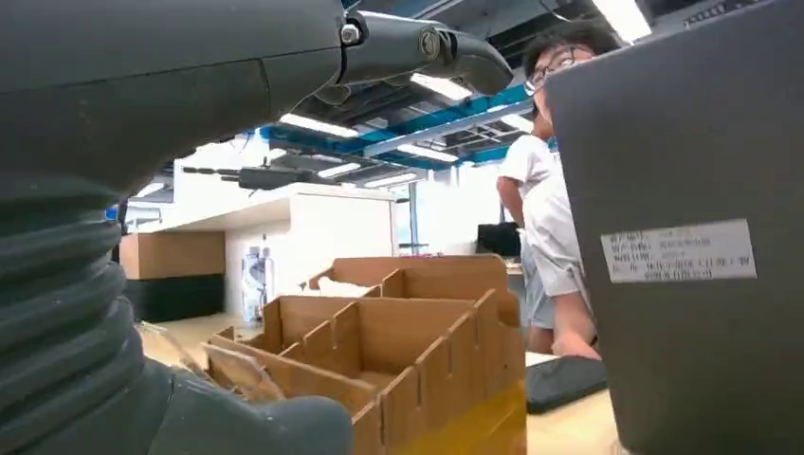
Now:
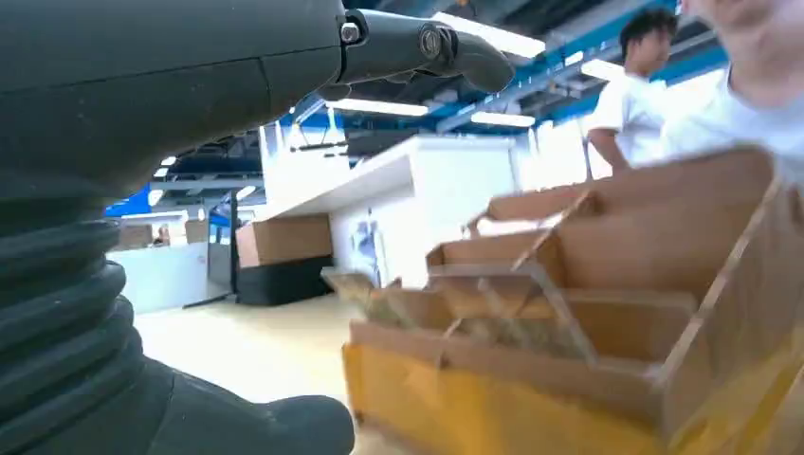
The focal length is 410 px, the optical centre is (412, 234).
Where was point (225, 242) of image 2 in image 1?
hidden
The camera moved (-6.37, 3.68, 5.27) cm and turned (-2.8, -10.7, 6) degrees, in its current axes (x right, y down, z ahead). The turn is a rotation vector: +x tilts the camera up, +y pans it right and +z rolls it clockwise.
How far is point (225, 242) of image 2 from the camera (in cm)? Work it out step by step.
In image 1: hidden, so can't triangulate
Depth by eye: about 127.6 cm
